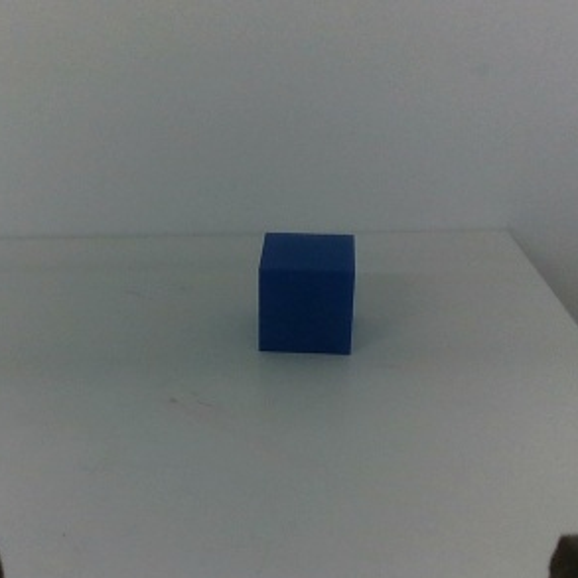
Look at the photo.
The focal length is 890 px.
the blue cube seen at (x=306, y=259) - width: 1.9 inches.
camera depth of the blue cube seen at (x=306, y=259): 18.7 inches.
